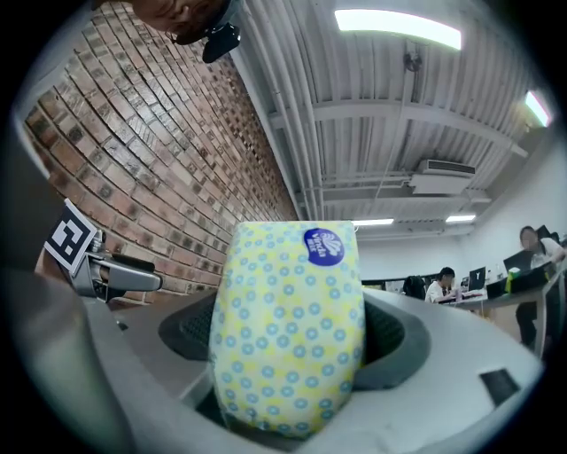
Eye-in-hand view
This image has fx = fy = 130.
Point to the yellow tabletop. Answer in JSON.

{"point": null}

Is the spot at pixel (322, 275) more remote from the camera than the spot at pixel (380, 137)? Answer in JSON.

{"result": false}

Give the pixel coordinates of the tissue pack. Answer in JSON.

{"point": [288, 328]}

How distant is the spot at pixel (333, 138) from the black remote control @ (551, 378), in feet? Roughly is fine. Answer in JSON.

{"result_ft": null}

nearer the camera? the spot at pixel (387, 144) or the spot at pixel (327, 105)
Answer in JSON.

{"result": "spot at pixel (327, 105)"}

